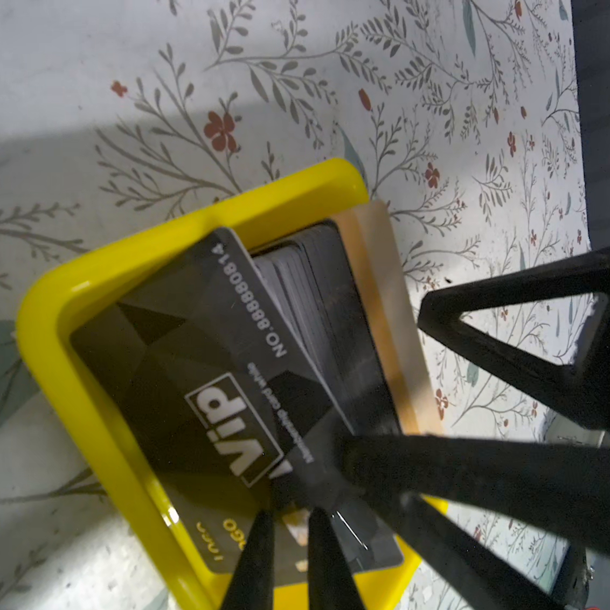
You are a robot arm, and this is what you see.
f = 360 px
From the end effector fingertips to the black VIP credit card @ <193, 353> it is 5.0 centimetres.
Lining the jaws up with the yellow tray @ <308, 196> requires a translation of 0.7 centimetres to the right and 7.2 centimetres up.
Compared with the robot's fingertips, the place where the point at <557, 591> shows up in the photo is lower.
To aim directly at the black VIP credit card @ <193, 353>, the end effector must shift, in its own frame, up.
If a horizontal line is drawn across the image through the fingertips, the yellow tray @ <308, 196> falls above it.
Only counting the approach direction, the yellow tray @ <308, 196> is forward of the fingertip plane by 4.0 centimetres.
